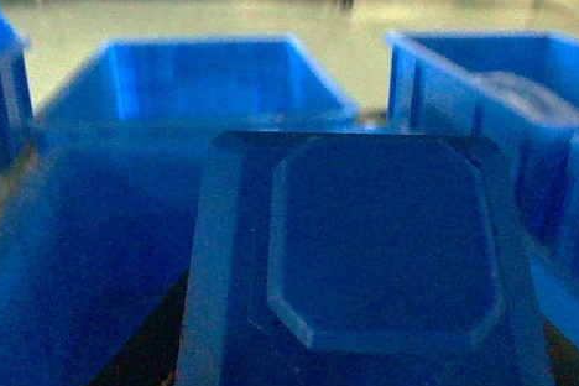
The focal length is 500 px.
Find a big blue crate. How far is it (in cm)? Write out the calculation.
Location: (359, 303)
Opposite edges: (189, 283), (531, 283)
Apparent size = 531 - 189 = 342 px
True size: about 4.4 cm
Distance from the camera = focal length * true size / apparent size = 500 * 4.4 / 342 = 6.4 cm
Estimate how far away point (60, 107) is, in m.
0.55
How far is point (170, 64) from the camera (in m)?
0.86
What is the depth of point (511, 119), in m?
0.54
